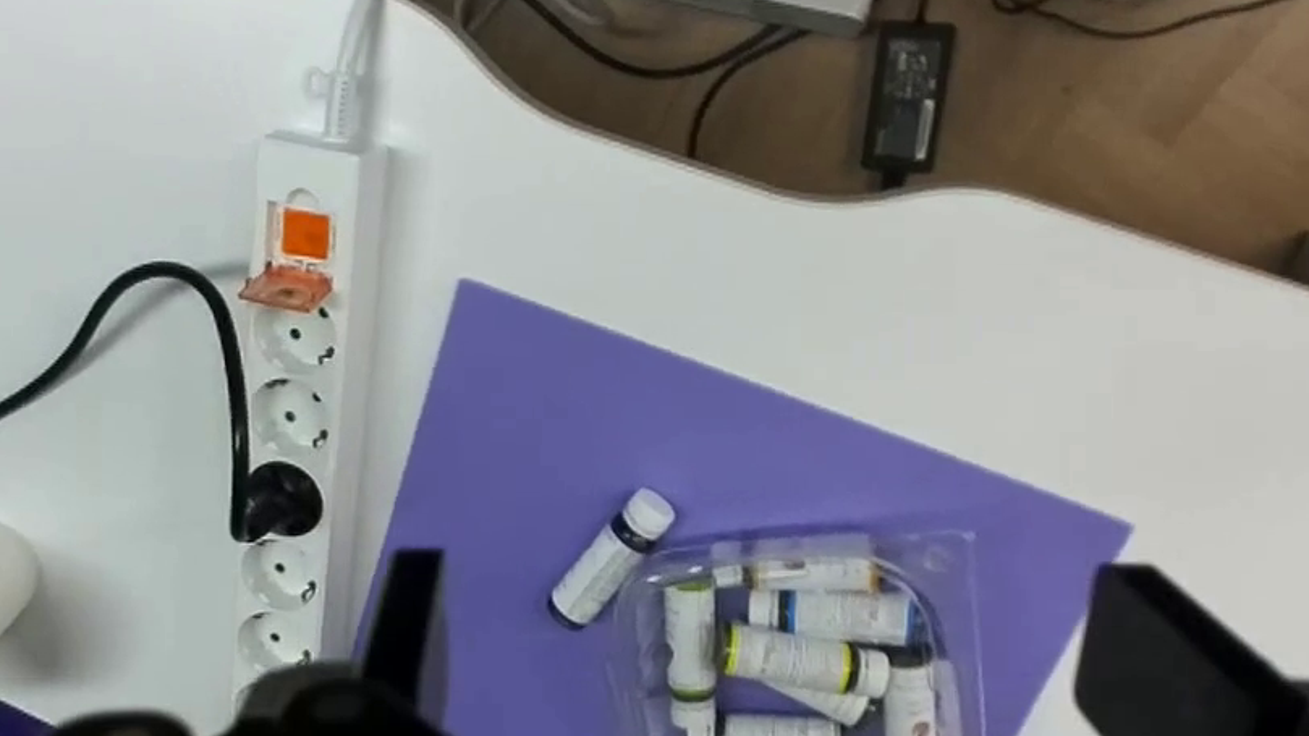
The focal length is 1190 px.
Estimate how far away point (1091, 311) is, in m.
0.504
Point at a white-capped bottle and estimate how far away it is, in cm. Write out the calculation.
Position in the image: (631, 532)
Opposite edges: (560, 620), (661, 497)
Span in the image = √((661 − 560)² + (620 − 497)²) = 159 px
Physical span ≈ 7.9 cm
Depth = focal length × physical span / span in the image = 1190 × 7.9 / 159 = 59.1 cm
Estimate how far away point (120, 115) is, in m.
0.558
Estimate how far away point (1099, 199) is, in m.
1.184
